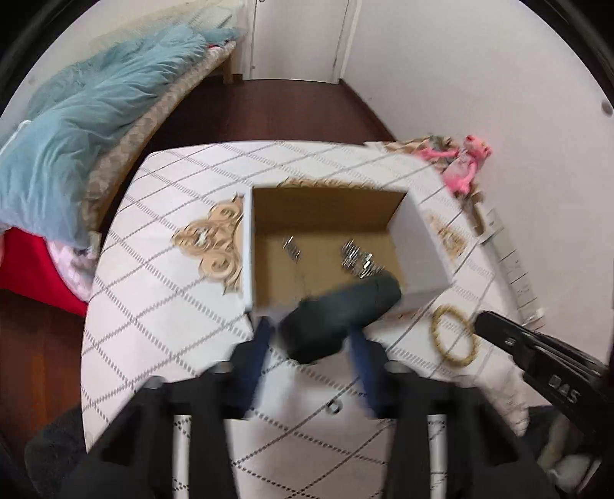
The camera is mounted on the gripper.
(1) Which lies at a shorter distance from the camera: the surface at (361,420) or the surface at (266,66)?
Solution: the surface at (361,420)
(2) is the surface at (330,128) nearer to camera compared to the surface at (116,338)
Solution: no
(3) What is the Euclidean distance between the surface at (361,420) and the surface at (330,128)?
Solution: about 148.1 cm
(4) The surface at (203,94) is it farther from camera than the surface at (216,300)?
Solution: yes
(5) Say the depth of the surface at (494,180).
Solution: about 60.2 cm
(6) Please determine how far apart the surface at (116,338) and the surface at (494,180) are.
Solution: about 102.1 cm
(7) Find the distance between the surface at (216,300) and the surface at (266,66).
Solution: about 233.5 cm
